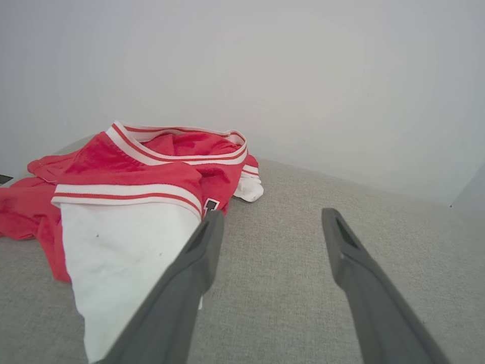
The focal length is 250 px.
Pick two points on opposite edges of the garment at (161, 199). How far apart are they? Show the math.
True size: about 22.2 cm
Opposite edges: (53, 268), (246, 145)
Size in the image = sqrt((246 - 53)^2 + (268 - 145)^2) = 229 px
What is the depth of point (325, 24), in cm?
49.5
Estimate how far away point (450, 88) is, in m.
0.567
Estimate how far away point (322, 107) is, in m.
0.578
